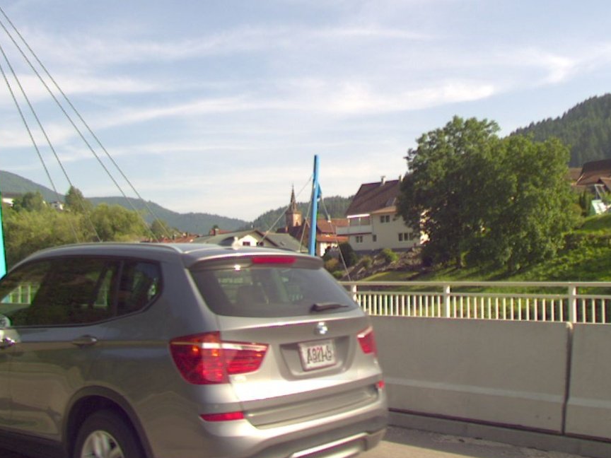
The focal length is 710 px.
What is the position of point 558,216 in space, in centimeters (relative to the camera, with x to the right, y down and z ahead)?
(2491, -109, 6972)

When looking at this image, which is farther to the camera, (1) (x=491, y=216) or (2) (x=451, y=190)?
(2) (x=451, y=190)

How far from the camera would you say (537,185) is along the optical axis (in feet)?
229

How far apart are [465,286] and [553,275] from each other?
37.4 feet

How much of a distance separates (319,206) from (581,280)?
25.4 m

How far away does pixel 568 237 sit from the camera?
69446mm

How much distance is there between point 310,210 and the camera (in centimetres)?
6944

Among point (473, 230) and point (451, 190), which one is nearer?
point (473, 230)

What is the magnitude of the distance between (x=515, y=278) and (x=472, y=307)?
2926 inches

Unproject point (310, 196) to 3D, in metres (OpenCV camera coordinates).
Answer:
(0.56, -3.00, 69.76)

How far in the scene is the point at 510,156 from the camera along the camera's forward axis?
71.5 meters

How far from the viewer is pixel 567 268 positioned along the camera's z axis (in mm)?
69670

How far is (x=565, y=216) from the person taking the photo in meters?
78.4

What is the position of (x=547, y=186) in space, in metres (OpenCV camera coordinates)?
(23.37, -3.87, 68.50)

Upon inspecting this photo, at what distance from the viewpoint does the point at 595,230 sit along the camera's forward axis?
76.4 m

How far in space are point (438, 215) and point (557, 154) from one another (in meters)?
14.5

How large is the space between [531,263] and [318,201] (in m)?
25.3

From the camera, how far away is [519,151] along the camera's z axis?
242ft

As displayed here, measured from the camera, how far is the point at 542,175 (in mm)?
69917

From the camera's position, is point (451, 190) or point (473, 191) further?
point (451, 190)

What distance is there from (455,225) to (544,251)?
934 centimetres
